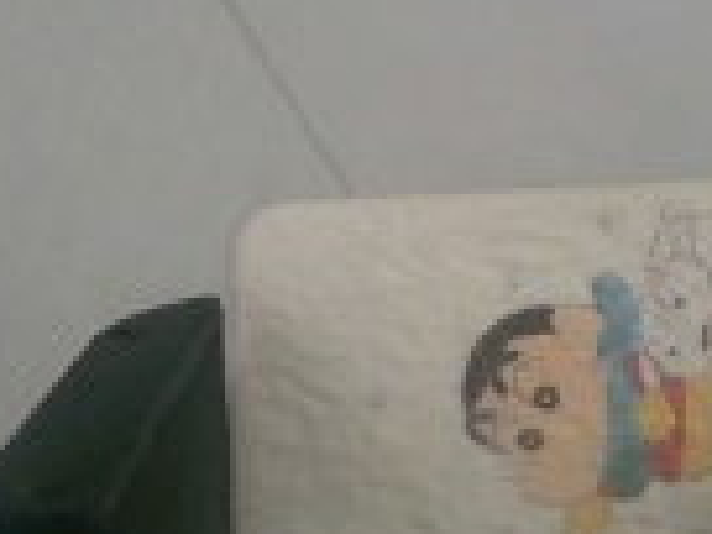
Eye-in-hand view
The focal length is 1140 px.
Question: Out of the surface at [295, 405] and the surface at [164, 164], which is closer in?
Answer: Looks like the surface at [295, 405].

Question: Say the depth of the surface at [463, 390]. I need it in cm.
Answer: I'd say 8.6cm.

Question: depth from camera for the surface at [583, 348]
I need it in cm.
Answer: It's 8.6cm away.

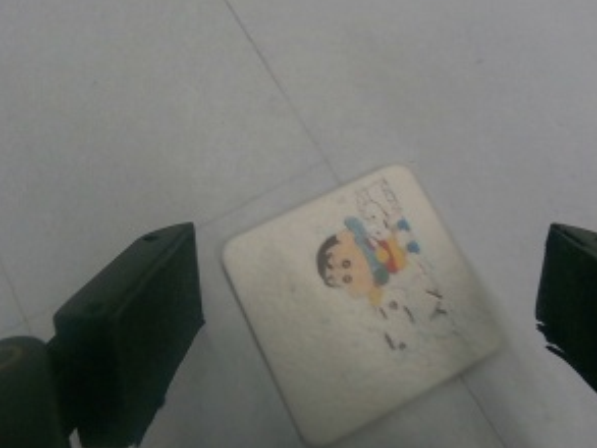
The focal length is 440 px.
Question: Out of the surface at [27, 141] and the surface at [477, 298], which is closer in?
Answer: Looks like the surface at [477, 298].

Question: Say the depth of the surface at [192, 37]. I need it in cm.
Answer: I'd say 14.1cm.

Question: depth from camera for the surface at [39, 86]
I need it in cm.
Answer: It's 13.9cm away.

